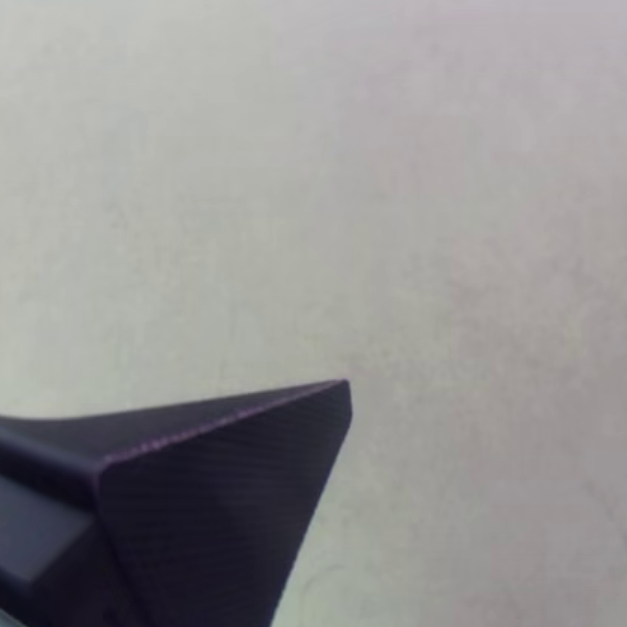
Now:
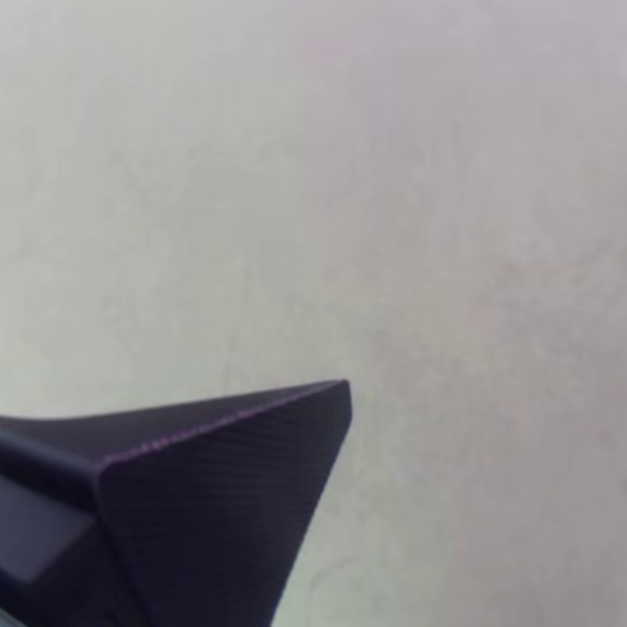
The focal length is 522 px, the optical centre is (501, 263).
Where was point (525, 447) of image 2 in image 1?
[492, 454]
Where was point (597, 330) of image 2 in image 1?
[553, 343]
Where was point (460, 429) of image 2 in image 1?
[430, 439]
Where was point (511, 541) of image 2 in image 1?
[485, 543]
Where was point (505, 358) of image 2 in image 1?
[469, 373]
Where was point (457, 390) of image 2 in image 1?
[426, 403]
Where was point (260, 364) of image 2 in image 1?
[247, 386]
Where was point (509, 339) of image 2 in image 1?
[472, 355]
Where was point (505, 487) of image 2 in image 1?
[476, 491]
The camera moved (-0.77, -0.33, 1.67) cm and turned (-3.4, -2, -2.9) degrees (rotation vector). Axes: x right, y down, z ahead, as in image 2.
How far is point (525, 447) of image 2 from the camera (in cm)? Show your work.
Same point in image 1: (492, 454)
Lens distortion: too large to triangulate
Depth ≈ 16.0 cm
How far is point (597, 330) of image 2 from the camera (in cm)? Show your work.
Same point in image 1: (553, 343)
Lens distortion: small
Corrected for the turn = (553, 343) rotated by (3.4, 2, 2.9) degrees = (568, 315)
Parallax in x = 568 - 597 = -29 px
Pixels from centre = 568 - 501 = 67 px
Depth = (focal length × move right - pixels from centre × move ahead) / parallax = (522 × (-0.77) - 67 × 1.67) / (-29) = (-401.94 - 111.89) / (-29) = -513.83 / (-29) = 17.7 cm
